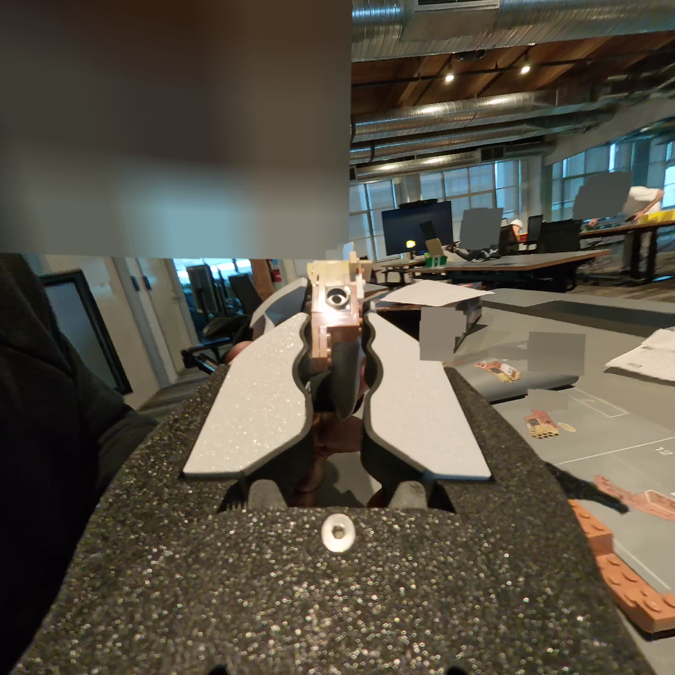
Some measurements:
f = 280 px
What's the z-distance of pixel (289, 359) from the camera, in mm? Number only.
97
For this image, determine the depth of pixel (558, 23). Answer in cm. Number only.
247.0
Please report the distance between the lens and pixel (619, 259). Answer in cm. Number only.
481.6
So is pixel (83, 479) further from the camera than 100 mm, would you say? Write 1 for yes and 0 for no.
1
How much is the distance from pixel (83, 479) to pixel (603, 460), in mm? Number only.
405
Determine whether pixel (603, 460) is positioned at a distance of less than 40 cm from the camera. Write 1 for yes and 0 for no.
1
